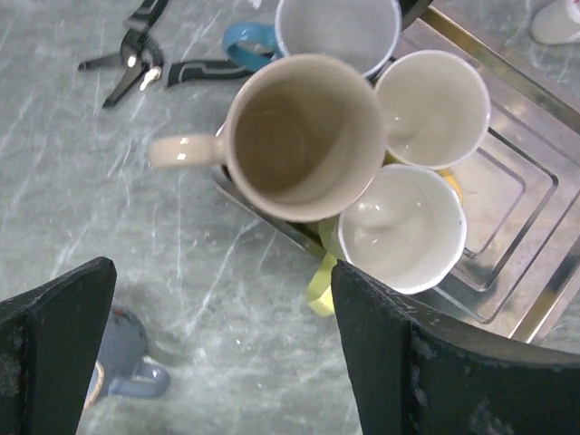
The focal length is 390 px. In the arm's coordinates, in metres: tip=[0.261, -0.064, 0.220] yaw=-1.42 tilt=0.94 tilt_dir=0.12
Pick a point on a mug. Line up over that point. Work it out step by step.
Mug: pixel (298, 144)
Going straight down, the gripper lands at: (220, 250)
Gap right in the picture ≈ 0.066 m
Gap up in the picture ≈ 0.094 m
Picture right, in the arm's axes = (cos(yaw), sin(yaw)) = (cos(-1.42), sin(-1.42)) = (0.150, -0.989)
Picture up, in the arm's axes = (-sin(yaw), cos(yaw)) = (0.989, 0.150)
Move = gap right × picture right + gap up × picture up = 0.066 × (0.150, -0.989) + 0.094 × (0.989, 0.150) = (0.103, -0.051) m
Target = tip + move = (0.261, -0.064) + (0.103, -0.051) = (0.364, -0.115) m
Length of the move = √(0.103² + (-0.051)²) = 0.115 m
Already lined up (within 0.02 m)? 0.115 ≥ 0.02, so no
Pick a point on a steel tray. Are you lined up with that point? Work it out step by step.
Steel tray: pixel (538, 178)
Going straight down, the gripper lands at: (220, 250)
Gap right in the picture ≈ 0.297 m
Gap up in the picture ≈ 0.071 m
Picture right, in the arm's axes = (cos(yaw), sin(yaw)) = (cos(-1.42), sin(-1.42)) = (0.150, -0.989)
Picture up, in the arm's axes = (-sin(yaw), cos(yaw)) = (0.989, 0.150)
Move = gap right × picture right + gap up × picture up = 0.297 × (0.150, -0.989) + 0.071 × (0.989, 0.150) = (0.115, -0.283) m
Target = tip + move = (0.261, -0.064) + (0.115, -0.283) = (0.376, -0.347) m
Length of the move = √(0.115² + (-0.283)²) = 0.305 m
Lined up (within 0.02 m)? 0.305 ≥ 0.02, so no
